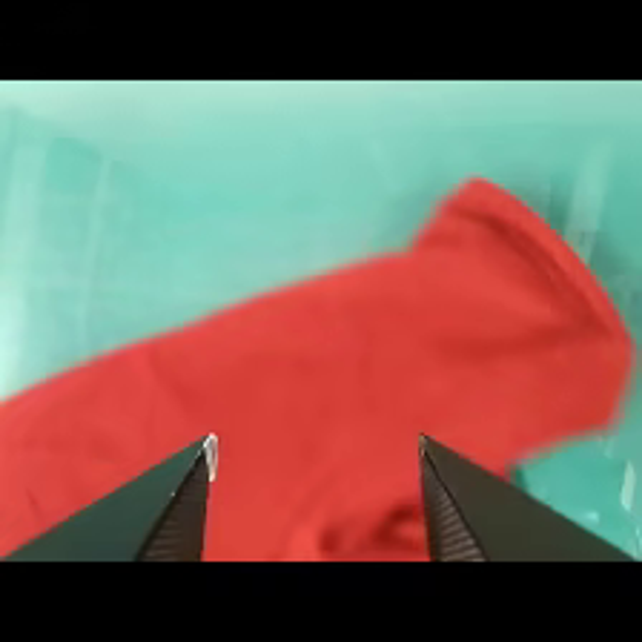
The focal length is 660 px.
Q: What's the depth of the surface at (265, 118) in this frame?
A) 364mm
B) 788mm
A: A)
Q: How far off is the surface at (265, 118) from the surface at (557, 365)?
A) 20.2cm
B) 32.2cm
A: A)
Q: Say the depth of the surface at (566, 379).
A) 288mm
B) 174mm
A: A)
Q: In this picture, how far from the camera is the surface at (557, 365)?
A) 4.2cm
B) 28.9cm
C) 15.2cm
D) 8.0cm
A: B)
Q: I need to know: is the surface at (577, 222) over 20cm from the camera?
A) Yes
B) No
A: A)
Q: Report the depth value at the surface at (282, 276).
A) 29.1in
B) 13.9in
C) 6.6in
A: B)
